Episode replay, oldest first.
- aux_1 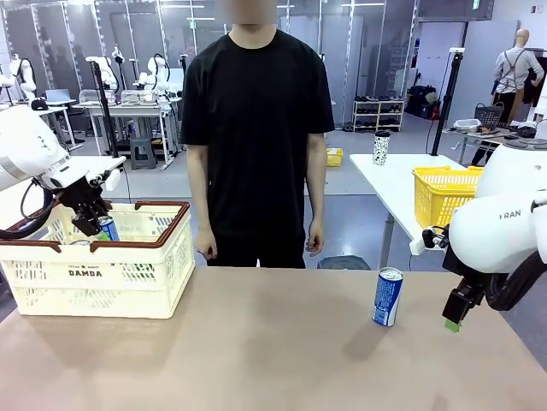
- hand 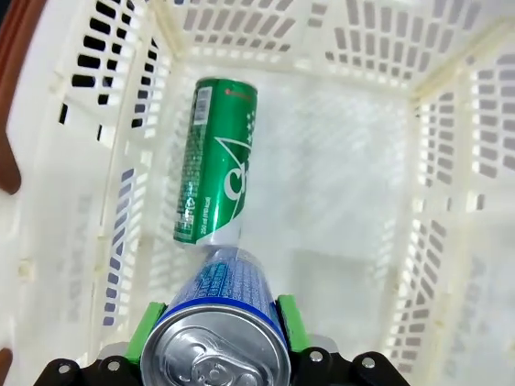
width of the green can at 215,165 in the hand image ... 5.0 centimetres
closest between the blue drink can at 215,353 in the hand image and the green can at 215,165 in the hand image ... the blue drink can
